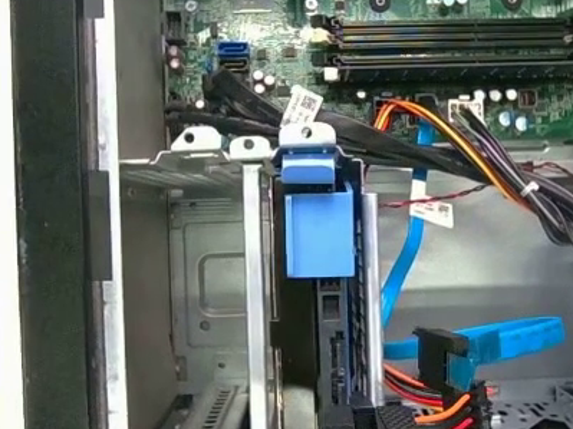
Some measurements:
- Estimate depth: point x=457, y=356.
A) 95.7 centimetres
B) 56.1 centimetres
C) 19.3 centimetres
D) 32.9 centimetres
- C)
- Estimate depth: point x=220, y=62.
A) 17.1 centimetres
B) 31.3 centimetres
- B)
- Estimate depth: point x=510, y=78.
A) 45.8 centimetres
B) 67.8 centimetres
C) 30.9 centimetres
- C)
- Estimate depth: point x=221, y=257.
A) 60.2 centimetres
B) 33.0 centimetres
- B)
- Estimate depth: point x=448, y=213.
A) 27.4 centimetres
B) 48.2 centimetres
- A)
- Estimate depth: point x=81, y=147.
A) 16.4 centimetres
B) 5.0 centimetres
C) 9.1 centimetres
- A)
